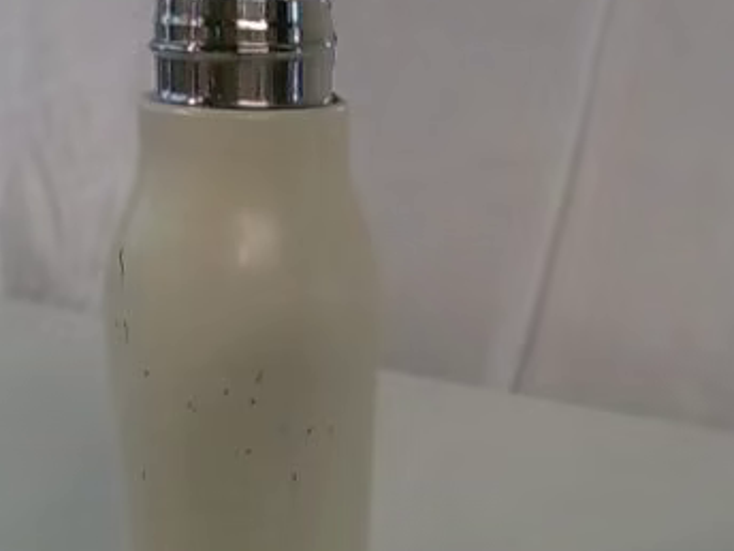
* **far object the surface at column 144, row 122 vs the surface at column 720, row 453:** The surface at column 720, row 453
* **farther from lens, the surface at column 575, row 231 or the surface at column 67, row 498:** The surface at column 575, row 231
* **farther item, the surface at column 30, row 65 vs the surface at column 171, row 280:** The surface at column 30, row 65
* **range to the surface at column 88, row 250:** 26.5 inches
